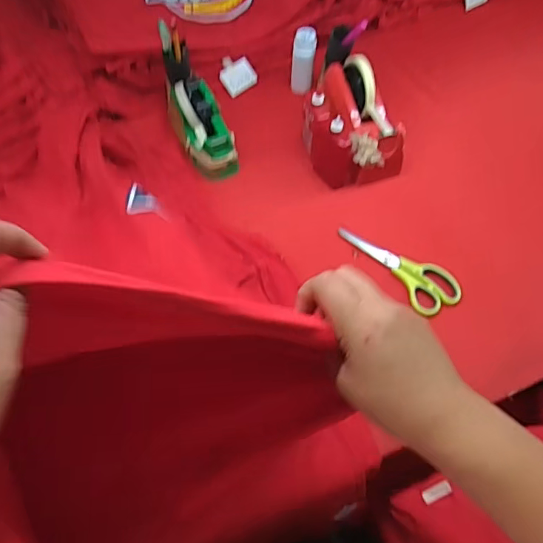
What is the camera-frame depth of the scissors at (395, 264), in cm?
71.4
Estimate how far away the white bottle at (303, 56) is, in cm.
84.4
